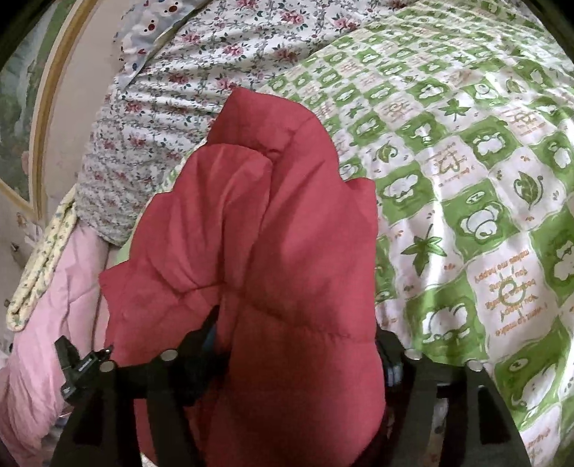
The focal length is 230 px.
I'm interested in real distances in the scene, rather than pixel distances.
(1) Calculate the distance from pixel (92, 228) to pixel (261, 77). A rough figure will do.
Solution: about 85 cm
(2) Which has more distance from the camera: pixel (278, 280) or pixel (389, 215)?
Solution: pixel (389, 215)
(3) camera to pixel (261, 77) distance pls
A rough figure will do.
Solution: about 42 cm
